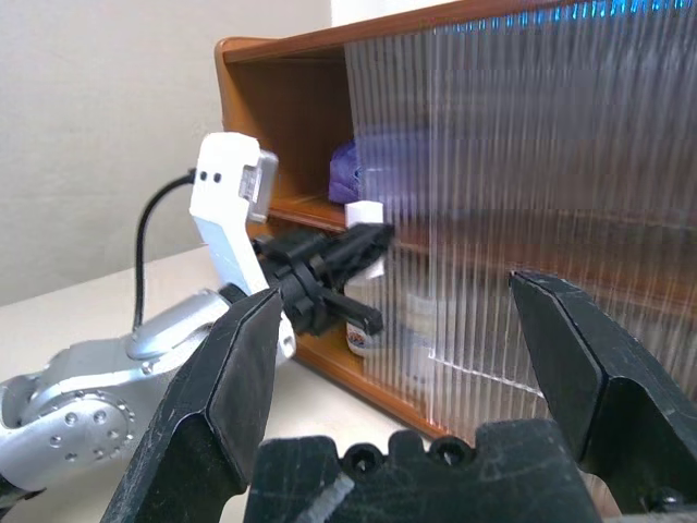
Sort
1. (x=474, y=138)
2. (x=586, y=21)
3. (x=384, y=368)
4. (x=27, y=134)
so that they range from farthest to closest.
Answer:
(x=27, y=134) → (x=384, y=368) → (x=474, y=138) → (x=586, y=21)

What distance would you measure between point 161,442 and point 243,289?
17.1cm

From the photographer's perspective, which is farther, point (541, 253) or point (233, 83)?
point (233, 83)

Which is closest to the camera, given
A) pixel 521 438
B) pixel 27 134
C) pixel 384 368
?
pixel 521 438

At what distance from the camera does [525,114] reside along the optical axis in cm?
21.1

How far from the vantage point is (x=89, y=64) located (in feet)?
2.079

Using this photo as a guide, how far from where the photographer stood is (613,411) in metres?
0.068

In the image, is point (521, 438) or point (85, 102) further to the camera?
point (85, 102)

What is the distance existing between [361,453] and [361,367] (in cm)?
29.9

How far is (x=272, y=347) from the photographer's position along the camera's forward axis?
10.1 centimetres

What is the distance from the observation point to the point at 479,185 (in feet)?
0.782

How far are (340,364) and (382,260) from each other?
10.7cm

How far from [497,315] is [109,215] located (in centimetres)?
67.3

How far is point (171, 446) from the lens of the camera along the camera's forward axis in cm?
6.3

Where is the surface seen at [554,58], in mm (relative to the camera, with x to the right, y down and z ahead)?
(97, -93, 194)

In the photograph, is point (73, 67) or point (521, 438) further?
point (73, 67)

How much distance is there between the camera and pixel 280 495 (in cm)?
5.7

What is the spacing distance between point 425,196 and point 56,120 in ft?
2.032

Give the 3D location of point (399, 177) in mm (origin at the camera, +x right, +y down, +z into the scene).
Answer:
(36, -54, 276)

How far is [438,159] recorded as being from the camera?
0.822 ft

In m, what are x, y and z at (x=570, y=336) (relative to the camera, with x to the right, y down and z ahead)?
(0.041, 0.014, 0.077)

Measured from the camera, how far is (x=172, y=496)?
0.205 feet

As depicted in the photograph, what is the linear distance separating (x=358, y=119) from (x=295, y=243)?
9.5cm
